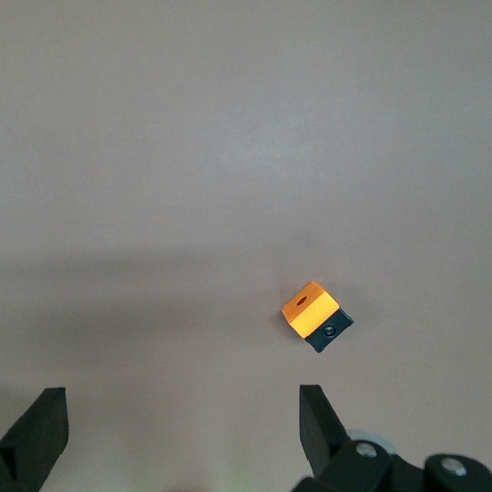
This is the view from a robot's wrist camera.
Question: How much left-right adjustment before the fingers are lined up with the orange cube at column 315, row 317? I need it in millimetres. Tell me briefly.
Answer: Best guess: 168 millimetres to the right.

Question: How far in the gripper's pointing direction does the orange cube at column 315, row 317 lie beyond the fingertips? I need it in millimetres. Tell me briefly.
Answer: I'd say 405 millimetres.

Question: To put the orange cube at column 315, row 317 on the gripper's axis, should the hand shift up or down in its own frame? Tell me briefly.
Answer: You'd move down.

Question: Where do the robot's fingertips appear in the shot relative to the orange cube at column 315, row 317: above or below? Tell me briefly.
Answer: The robot's fingertips appear below the orange cube at column 315, row 317 in the shot.

